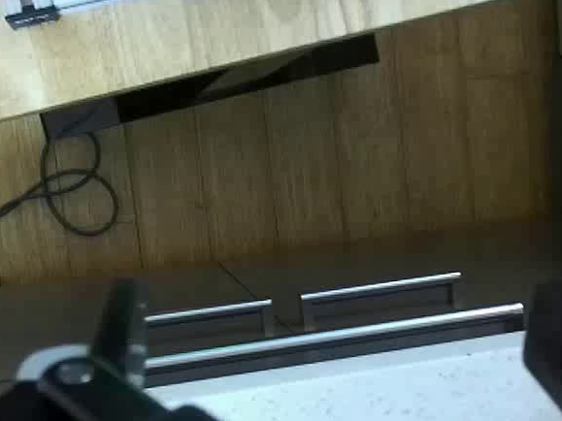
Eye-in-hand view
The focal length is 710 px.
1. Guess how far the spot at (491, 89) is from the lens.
~1.696m
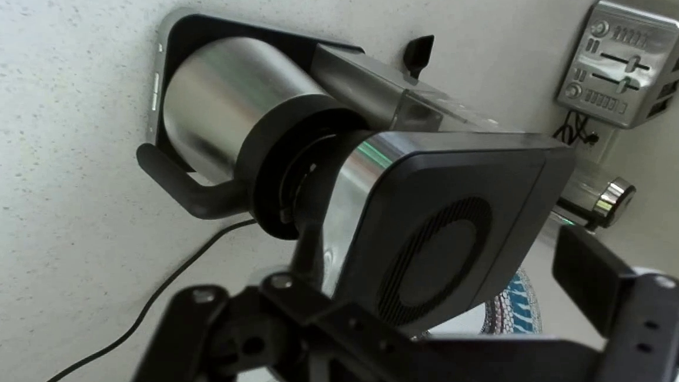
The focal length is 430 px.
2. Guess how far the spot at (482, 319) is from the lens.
~0.811m
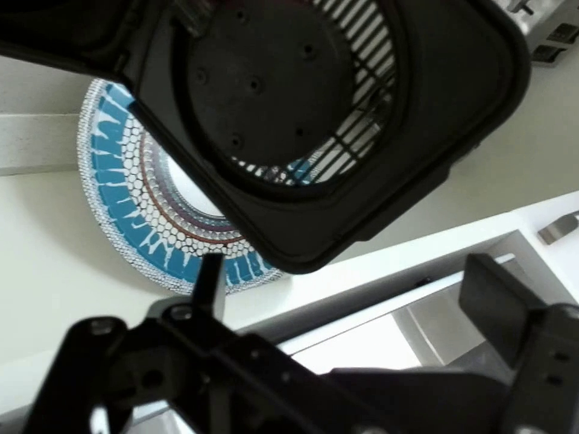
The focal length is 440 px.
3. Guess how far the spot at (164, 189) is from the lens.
~0.625m
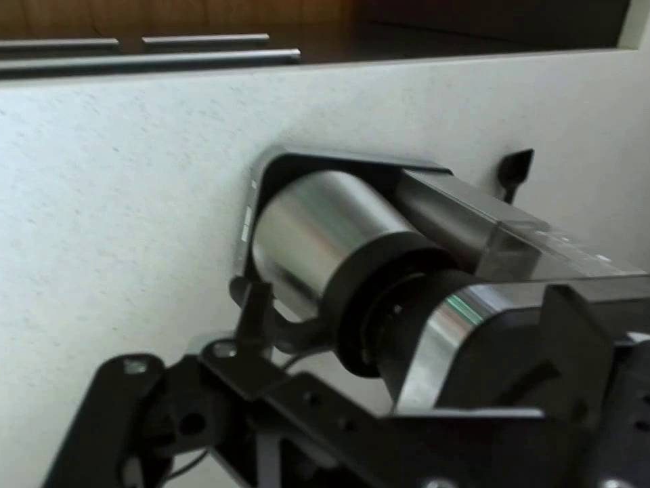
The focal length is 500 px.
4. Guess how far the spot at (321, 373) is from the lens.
~0.713m
